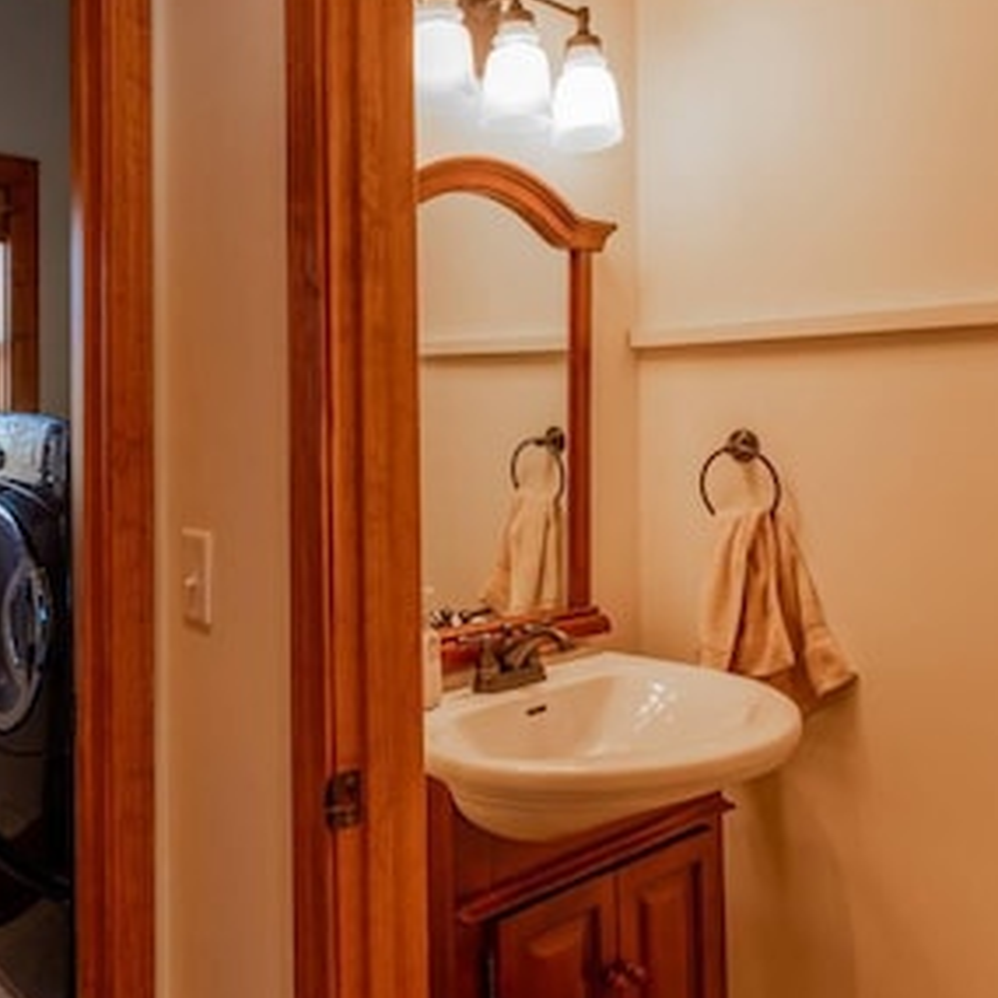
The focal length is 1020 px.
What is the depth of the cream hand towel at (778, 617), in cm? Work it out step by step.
Edges: (733, 512), (810, 705)
Real span ≈ 39.0 cm
Span in the image = √((810 - 733)² + (705 - 512)²) = 208 px
Depth = focal length × real span / span in the image = 1020 × 39.0 / 208 = 191.2 cm
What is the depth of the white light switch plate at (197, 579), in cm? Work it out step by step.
Edges: (197, 528), (197, 629)
Real span ≈ 12.9 cm
Span in the image = 629 - 528 = 101 px
Depth = focal length × real span / span in the image = 1020 × 12.9 / 101 = 130.3 cm
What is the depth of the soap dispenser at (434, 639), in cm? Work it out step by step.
Edges: (433, 586), (433, 709)
Real span ≈ 19.5 cm
Span in the image = 709 - 586 = 123 px
Depth = focal length × real span / span in the image = 1020 × 19.5 / 123 = 161.7 cm
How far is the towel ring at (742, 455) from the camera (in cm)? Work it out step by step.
Edges: (749, 428), (711, 516)
Real span ≈ 18.7 cm
Span in the image = √((749 - 711)² + (516 - 428)²) = 96 px
Depth = focal length × real span / span in the image = 1020 × 18.7 / 96 = 198.7 cm
